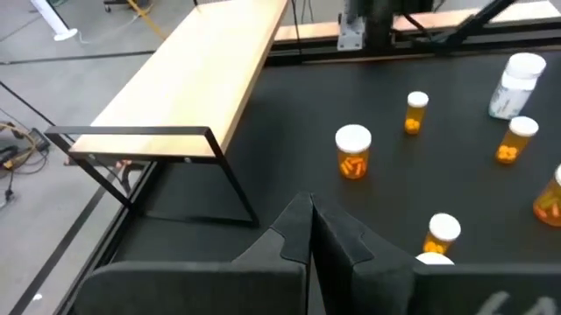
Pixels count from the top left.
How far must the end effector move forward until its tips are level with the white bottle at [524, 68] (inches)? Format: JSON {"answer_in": 11.8}
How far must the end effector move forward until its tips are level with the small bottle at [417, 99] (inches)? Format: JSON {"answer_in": 12.3}
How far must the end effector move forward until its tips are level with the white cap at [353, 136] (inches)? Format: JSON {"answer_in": 10.4}
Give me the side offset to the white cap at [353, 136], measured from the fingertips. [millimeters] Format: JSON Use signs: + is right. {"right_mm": 81}
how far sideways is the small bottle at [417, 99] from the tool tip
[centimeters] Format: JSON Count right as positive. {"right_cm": 18.1}
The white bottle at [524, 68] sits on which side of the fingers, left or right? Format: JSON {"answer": "right"}
